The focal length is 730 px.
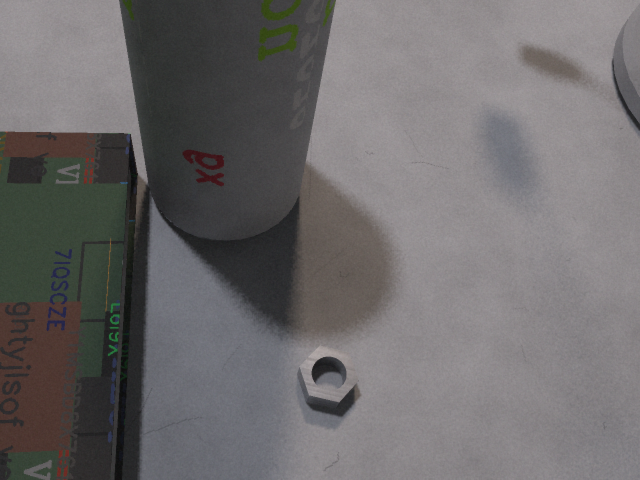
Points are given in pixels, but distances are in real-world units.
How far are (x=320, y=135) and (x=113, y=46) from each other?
0.286ft

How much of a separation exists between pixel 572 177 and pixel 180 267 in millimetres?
150

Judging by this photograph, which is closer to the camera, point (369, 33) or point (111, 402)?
point (111, 402)

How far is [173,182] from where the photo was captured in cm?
21.7

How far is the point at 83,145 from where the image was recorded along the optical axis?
22.8 cm

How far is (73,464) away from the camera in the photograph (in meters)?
0.184

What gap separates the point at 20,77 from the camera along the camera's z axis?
26.7 centimetres

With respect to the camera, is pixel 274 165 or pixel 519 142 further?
pixel 519 142

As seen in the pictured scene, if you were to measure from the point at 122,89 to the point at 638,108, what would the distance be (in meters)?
0.200

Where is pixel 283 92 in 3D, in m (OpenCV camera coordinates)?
(-0.009, -0.037, 0.181)

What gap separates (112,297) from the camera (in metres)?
0.206

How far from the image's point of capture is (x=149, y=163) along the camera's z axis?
0.734ft

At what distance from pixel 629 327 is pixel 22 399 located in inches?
7.63

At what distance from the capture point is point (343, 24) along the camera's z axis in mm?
299

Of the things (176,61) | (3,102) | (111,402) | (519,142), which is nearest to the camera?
(176,61)

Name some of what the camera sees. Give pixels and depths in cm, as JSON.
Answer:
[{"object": "nut", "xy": [334, 361], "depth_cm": 22.6}]

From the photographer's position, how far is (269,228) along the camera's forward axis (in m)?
0.245

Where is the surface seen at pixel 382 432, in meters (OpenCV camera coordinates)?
(0.019, 0.059, 0.223)
